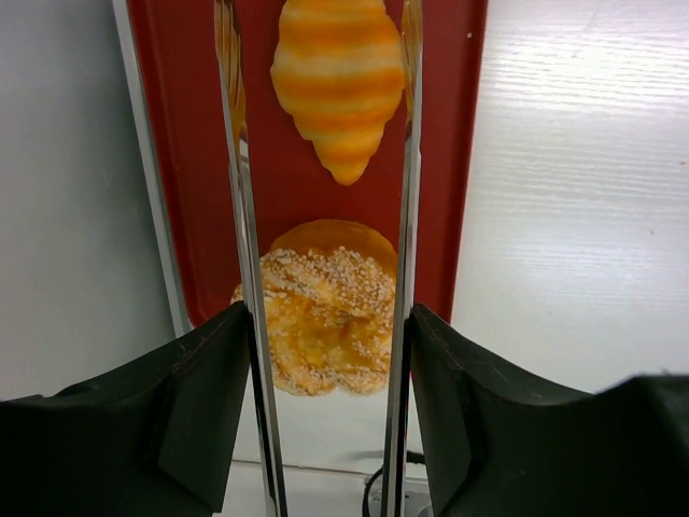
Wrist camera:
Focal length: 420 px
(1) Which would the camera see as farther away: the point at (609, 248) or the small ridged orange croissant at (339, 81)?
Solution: the point at (609, 248)
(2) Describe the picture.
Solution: A gripper with two long metal jaws reaches over a red tray with a croissant and a seeded bun, on a pale surface.
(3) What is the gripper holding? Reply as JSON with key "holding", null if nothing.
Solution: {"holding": null}
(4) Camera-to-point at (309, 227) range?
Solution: 31.2cm
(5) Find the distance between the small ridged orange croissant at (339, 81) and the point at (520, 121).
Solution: 12.8cm
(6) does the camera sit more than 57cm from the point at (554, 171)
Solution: nope
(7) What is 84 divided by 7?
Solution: 12
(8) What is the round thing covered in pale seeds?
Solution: It looks like a golden-brown bread bun topped with seeds.
